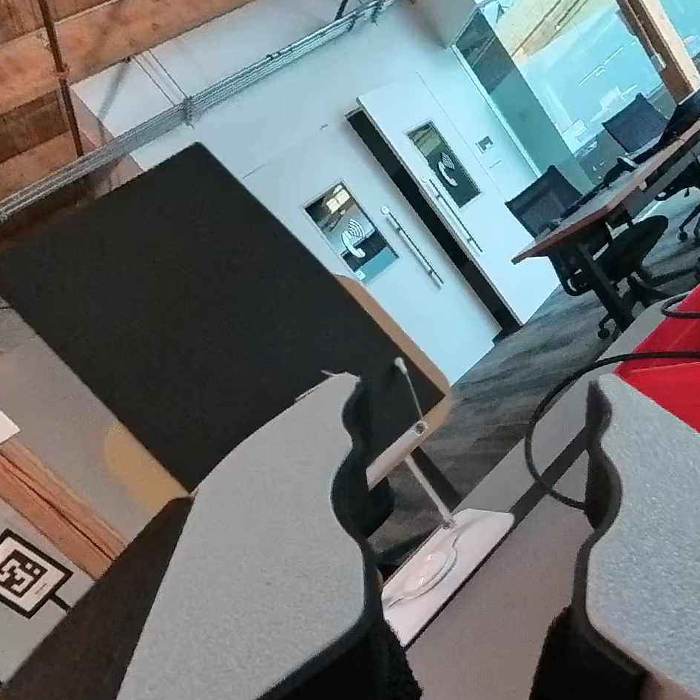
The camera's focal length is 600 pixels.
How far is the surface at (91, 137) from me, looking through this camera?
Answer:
Around 538.6 centimetres
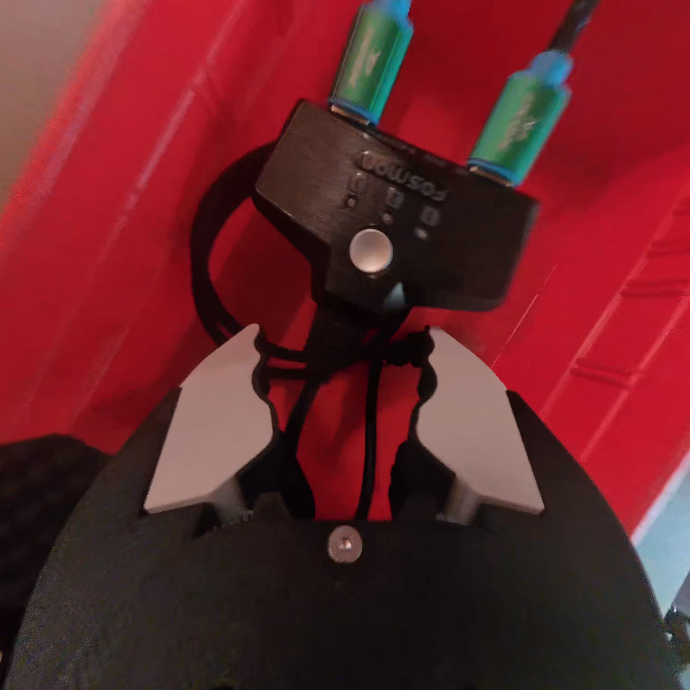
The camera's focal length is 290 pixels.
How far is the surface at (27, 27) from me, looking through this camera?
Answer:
Around 15.0 centimetres
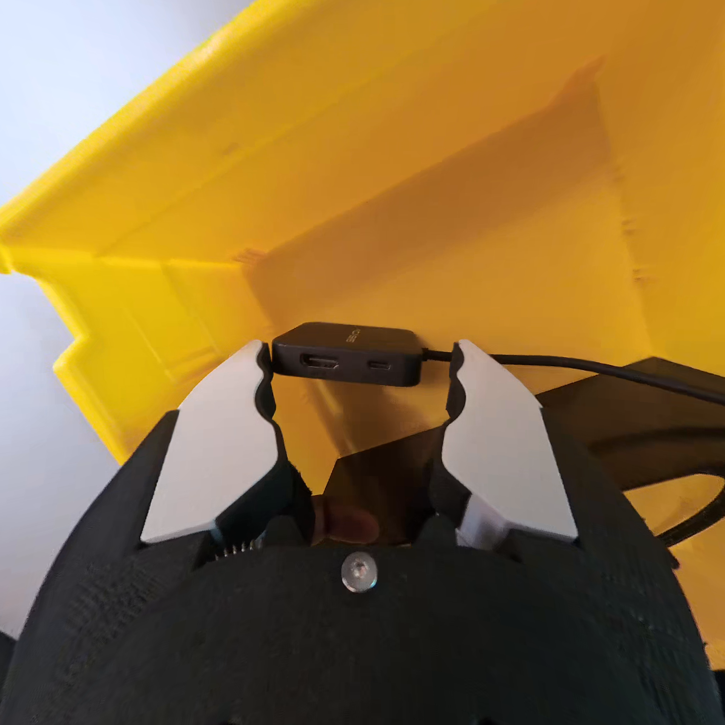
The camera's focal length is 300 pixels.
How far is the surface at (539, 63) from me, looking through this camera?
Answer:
Around 10.2 centimetres
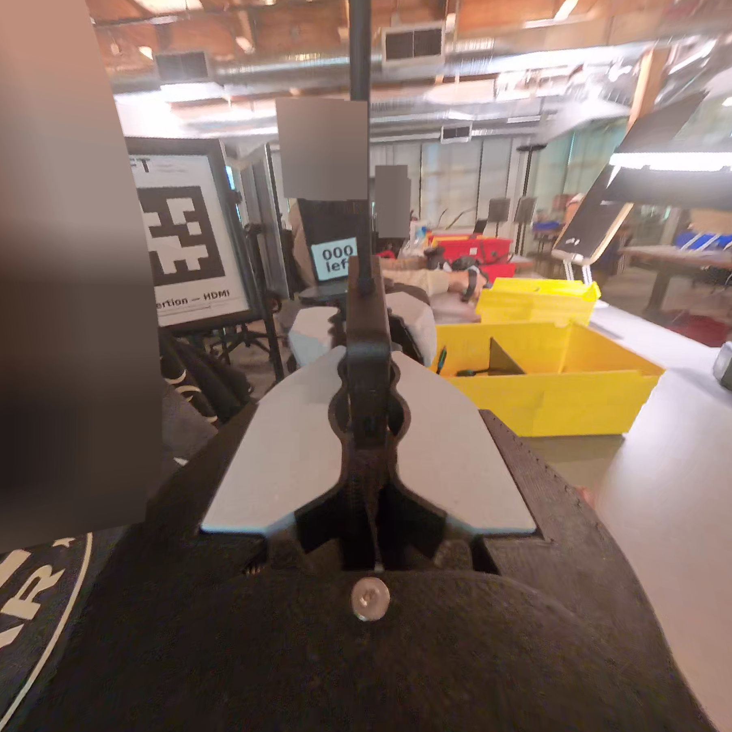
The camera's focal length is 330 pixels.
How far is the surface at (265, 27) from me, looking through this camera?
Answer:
Around 424.8 centimetres
